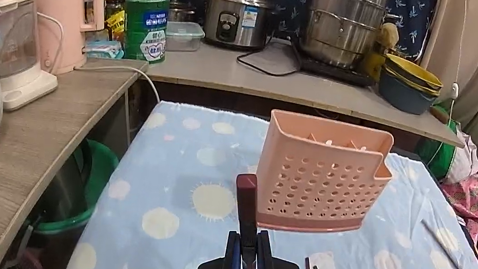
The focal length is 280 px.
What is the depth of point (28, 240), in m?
0.42
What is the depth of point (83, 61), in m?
0.59
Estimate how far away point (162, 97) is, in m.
0.74
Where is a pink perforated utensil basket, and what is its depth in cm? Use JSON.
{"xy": [321, 171], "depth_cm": 32.2}
